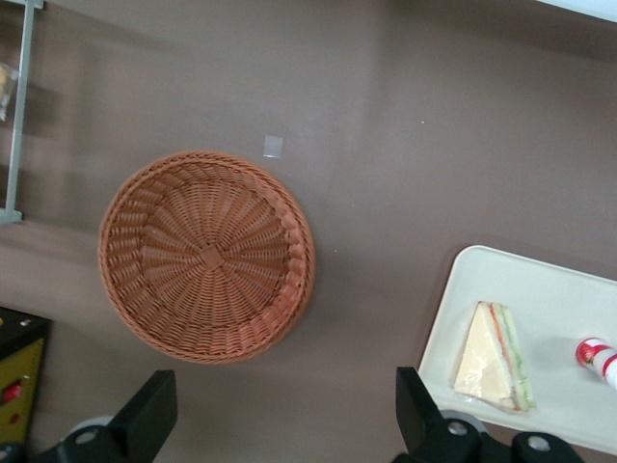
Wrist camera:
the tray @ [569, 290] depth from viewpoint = 56.1 cm
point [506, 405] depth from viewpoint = 56.0 cm
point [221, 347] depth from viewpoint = 53.6 cm
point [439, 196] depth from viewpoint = 54.7 cm
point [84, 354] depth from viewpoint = 58.8 cm
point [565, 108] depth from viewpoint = 52.8 cm
